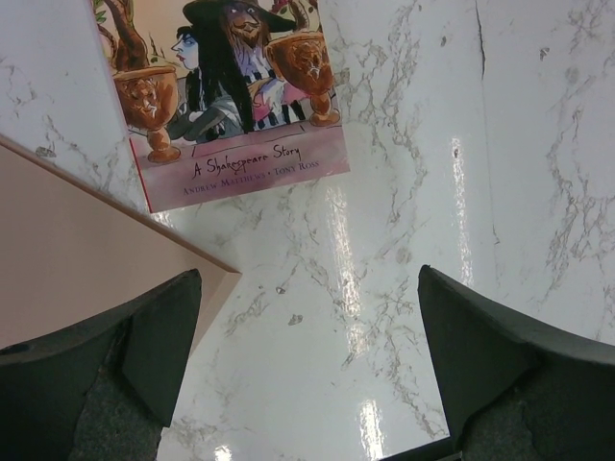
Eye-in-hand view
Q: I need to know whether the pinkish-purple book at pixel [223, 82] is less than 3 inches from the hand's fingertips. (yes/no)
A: no
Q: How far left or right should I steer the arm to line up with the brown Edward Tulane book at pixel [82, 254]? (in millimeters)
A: Looks like 135 millimeters left.
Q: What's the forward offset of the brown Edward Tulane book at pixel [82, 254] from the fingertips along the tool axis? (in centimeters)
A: Close to 5.0 centimeters.
